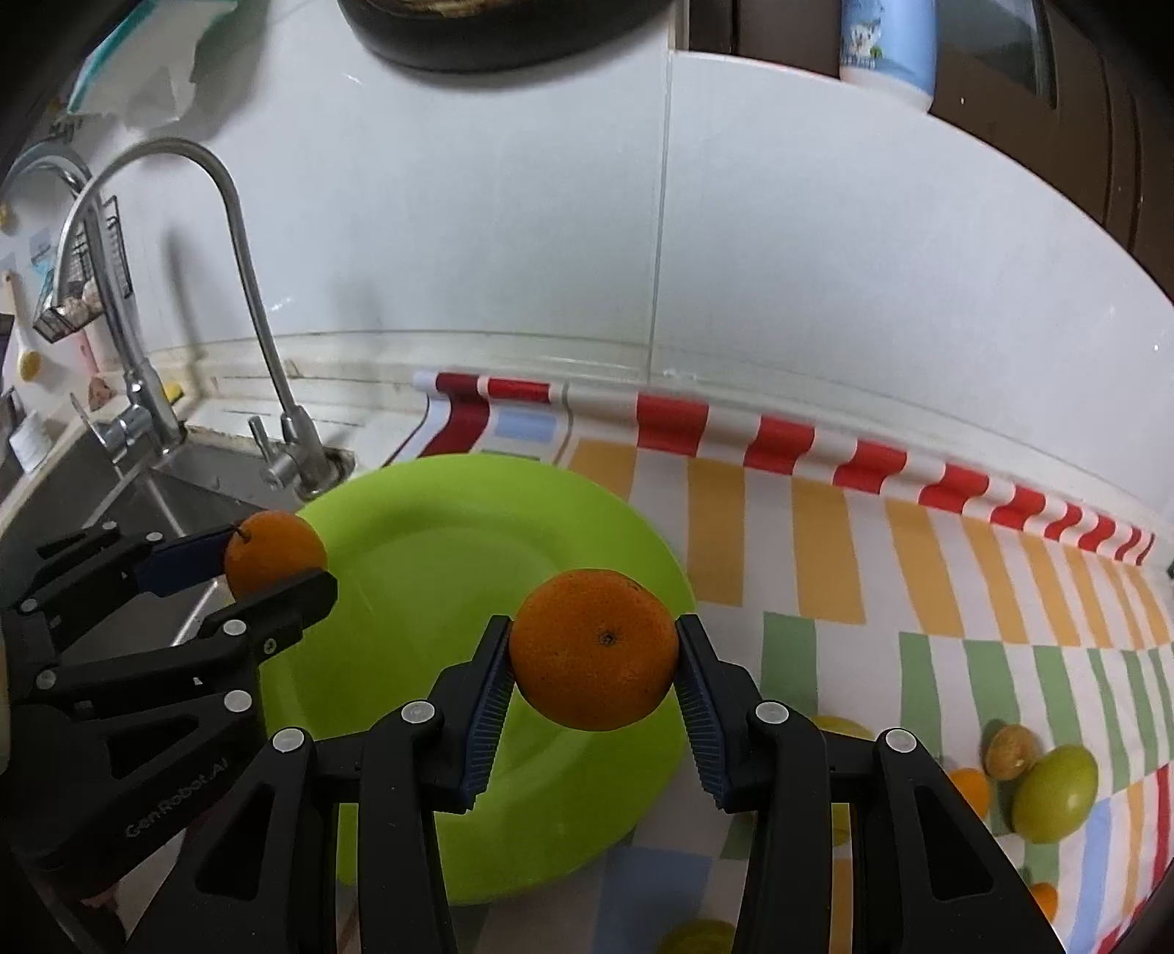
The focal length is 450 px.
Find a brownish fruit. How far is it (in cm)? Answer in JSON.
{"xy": [593, 641], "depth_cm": 9.3}
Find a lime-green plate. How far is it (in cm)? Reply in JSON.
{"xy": [434, 544], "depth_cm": 21.9}
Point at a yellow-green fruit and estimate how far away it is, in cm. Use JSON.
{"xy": [841, 829], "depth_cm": 12.0}
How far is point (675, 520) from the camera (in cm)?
24.3
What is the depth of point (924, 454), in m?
0.234
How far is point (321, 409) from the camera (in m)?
0.331
